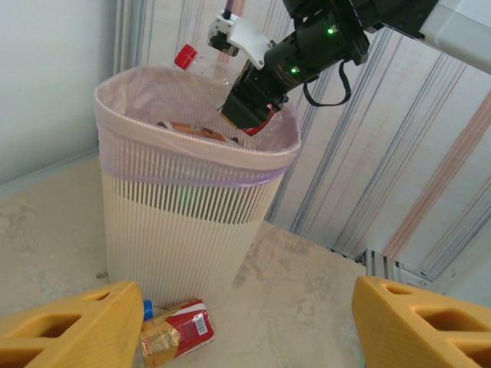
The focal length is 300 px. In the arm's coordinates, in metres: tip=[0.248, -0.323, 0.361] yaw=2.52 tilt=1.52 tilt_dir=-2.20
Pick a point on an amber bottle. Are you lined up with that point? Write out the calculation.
Amber bottle: at (176, 331)
Spot straight below the gripper: below the image
Offset right in the image ≈ -0.017 m
Offset up in the image ≈ 0.169 m
Image right, in the arm's axes = (cos(yaw), sin(yaw)) = (cos(2.52), sin(2.52)) = (-0.813, 0.582)
Image up, in the arm's axes = (-sin(yaw), cos(yaw)) = (-0.582, -0.813)
Move = offset right · image right + offset up · image up = -0.017 · (-0.813, 0.582) + 0.169 · (-0.582, -0.813) = (-0.085, -0.147) m
Target = tip + move = (0.248, -0.323) + (-0.085, -0.147) = (0.163, -0.470) m
Distance to move = √((-0.085)² + (-0.147)²) = 0.170 m
Lined up (within 0.02 m)? 0.170 ≥ 0.02, so no
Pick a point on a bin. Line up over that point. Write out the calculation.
Bin: at (184, 222)
Spot straight below the gripper: below the image
Offset right in the image ≈ -0.036 m
Offset up in the image ≈ 0.222 m
Image right, in the arm's axes = (cos(yaw), sin(yaw)) = (cos(2.52), sin(2.52)) = (-0.813, 0.582)
Image up, in the arm's axes = (-sin(yaw), cos(yaw)) = (-0.582, -0.813)
Move = offset right · image right + offset up · image up = -0.036 · (-0.813, 0.582) + 0.222 · (-0.582, -0.813) = (-0.100, -0.201) m
Target = tip + move = (0.248, -0.323) + (-0.100, -0.201) = (0.148, -0.524) m
Distance to move = √((-0.100)² + (-0.201)²) = 0.225 m
Lined up already (within 0.02 m)? 0.225 ≥ 0.02, so no
